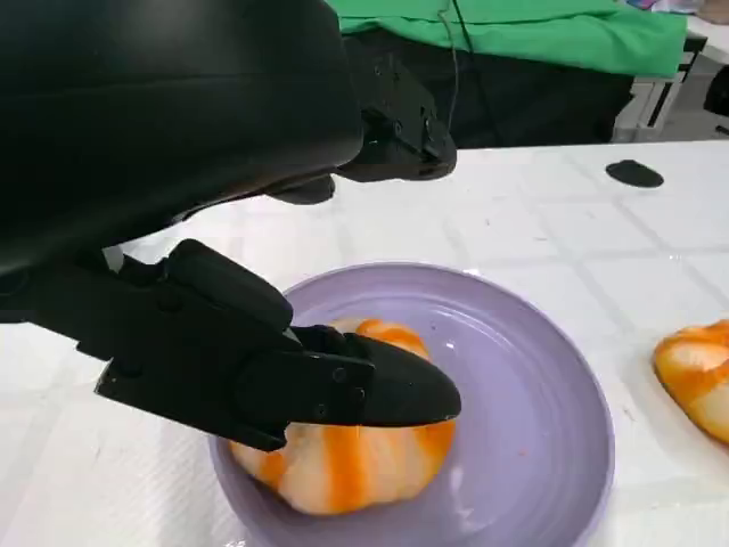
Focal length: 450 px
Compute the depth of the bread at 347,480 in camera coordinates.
17.4 centimeters

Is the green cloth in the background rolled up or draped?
Draped

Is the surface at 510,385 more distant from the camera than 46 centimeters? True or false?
False

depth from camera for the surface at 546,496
21.0 centimeters

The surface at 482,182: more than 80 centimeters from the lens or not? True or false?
False

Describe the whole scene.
A black robotic gripper reaches over a table with a white, grid-patterned surface, where a striped, bread-like item sits on a purple plate. A similar item lies at the right edge, and a small dark object rests farther back. Green and black fabric fills the background.

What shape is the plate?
The plate is round.

